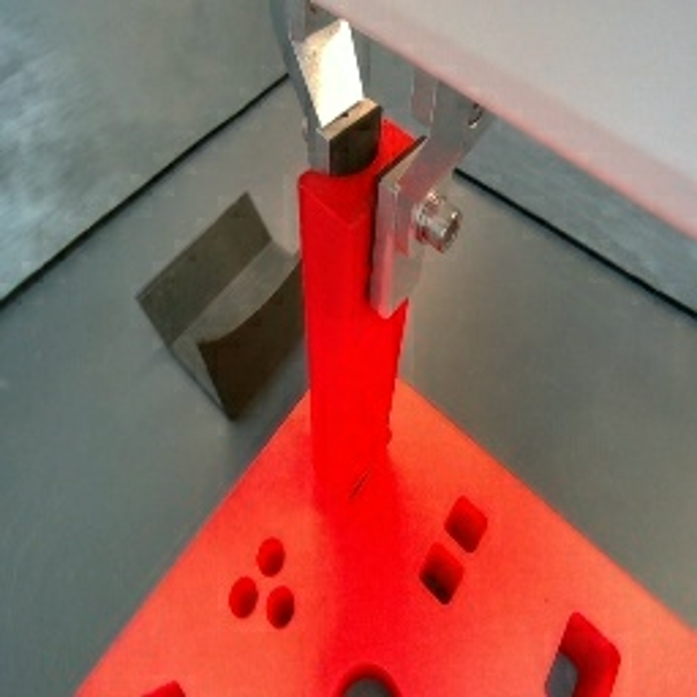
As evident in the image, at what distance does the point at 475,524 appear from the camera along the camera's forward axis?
238 mm

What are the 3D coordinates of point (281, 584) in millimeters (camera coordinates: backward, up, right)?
(-220, -90, -30)

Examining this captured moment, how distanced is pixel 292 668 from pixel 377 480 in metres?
0.08

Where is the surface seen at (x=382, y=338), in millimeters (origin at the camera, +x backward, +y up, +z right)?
(-173, 4, 17)

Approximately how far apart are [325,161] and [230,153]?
0.38 m

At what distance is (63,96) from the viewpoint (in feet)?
1.33

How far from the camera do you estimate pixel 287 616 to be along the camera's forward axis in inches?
9.07

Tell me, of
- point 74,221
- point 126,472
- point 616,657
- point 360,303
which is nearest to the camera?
point 360,303

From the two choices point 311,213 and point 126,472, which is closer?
point 311,213

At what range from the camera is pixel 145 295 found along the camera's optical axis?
0.34 meters

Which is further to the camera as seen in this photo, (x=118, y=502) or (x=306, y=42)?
(x=118, y=502)

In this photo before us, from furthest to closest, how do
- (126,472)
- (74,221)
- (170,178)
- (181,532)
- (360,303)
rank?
1. (170,178)
2. (74,221)
3. (126,472)
4. (181,532)
5. (360,303)

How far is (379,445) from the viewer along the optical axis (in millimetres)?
234

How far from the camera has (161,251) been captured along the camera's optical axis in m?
0.41

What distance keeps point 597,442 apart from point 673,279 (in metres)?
0.14

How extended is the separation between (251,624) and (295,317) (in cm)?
17.4

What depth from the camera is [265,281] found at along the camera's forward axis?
1.222 ft

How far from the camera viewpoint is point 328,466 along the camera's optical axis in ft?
0.71

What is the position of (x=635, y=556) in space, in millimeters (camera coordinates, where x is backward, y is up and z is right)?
(-263, -96, 184)

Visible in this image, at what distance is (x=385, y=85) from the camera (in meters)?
0.47

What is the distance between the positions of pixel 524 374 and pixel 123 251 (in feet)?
1.21

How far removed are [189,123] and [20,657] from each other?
0.39m

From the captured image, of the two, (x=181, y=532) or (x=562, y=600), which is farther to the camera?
(x=181, y=532)
